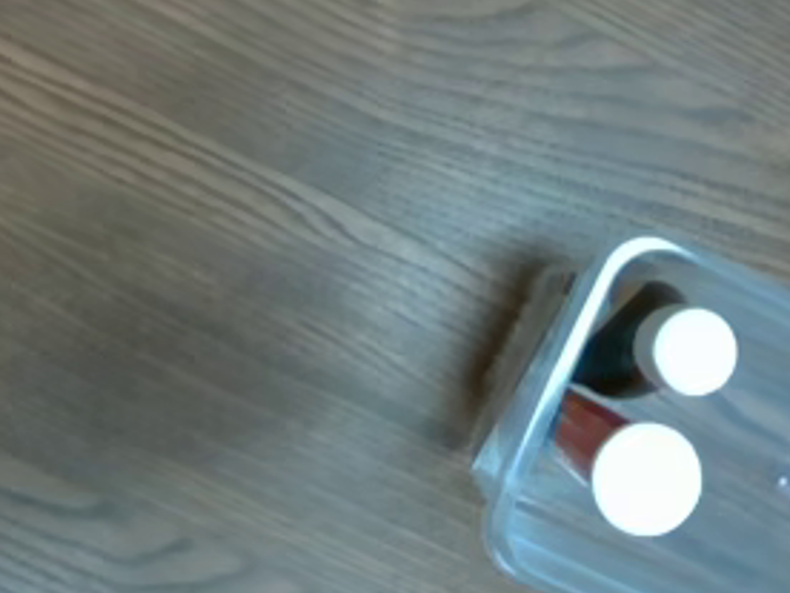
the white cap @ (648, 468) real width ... 3.4 centimeters
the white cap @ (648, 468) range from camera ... 28.3 centimeters
